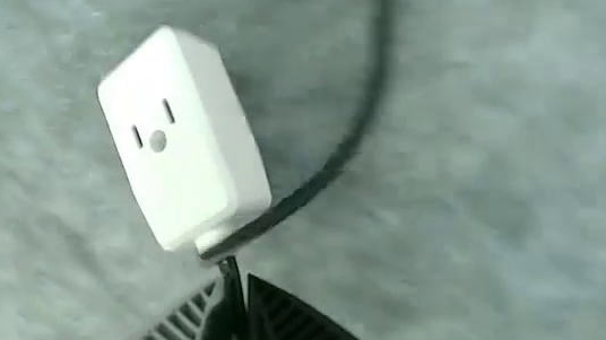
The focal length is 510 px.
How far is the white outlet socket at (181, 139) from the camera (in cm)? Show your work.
Real size ≈ 3.4 cm
Edge pixels: (123, 164), (244, 114)
Apparent size = sqrt((244 - 123)^2 + (164 - 114)^2) = 131 px
Depth = focal length * real size / apparent size = 510 * 3.4 / 131 = 13.2 cm
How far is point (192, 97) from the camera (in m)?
0.12
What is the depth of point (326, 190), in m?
0.15
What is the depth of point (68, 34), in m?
0.15
